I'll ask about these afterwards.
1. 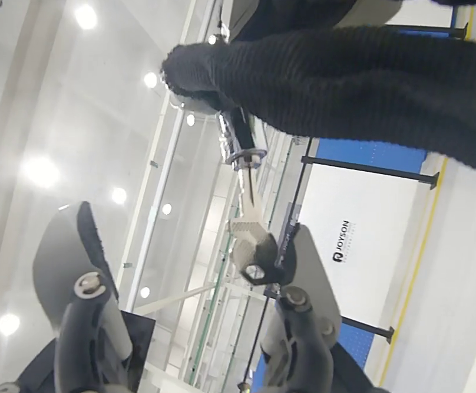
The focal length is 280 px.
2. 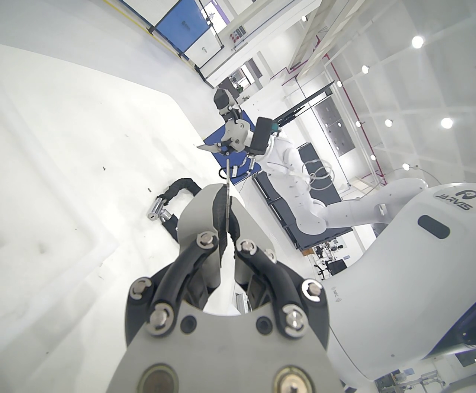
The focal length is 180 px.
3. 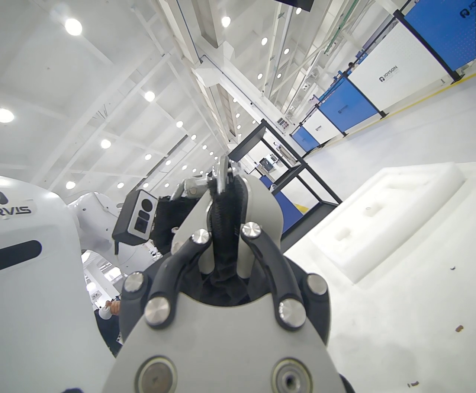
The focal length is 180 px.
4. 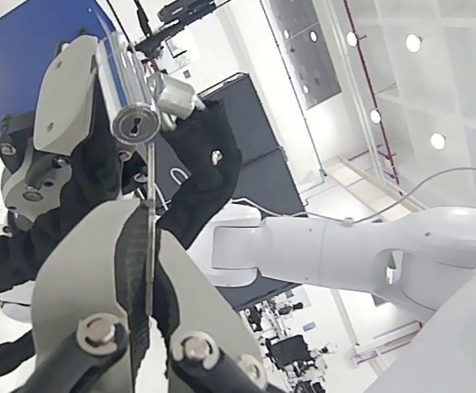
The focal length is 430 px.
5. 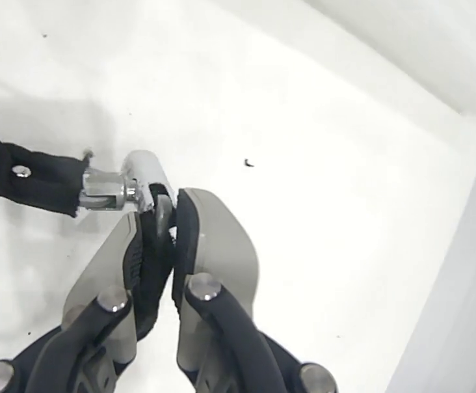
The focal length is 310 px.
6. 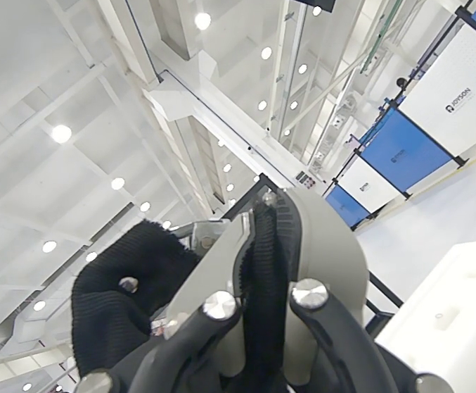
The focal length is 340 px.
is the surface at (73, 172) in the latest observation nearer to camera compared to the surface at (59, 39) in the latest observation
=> no
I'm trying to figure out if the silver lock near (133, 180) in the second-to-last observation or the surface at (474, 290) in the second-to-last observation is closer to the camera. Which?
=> the silver lock near (133, 180) in the second-to-last observation
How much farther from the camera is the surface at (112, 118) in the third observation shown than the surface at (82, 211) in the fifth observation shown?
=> 265 cm
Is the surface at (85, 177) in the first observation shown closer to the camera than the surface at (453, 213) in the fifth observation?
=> no
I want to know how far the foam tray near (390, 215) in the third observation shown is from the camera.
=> 34 cm
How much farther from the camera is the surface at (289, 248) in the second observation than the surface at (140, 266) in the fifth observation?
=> 421 cm
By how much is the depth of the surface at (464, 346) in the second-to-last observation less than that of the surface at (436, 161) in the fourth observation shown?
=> 448 cm
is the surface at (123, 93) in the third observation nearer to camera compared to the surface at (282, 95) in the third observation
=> yes
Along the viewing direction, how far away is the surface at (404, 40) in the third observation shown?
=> 210 cm
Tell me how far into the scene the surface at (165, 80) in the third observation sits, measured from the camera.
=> 313 cm
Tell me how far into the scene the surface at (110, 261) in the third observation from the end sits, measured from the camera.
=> 10 cm
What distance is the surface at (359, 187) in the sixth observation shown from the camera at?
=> 478 cm
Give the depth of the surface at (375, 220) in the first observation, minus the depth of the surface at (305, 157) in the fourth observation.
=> -459 cm
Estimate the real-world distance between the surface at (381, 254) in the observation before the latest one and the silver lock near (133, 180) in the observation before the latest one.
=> 23 cm
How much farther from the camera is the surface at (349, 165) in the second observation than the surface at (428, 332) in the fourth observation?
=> 578 cm
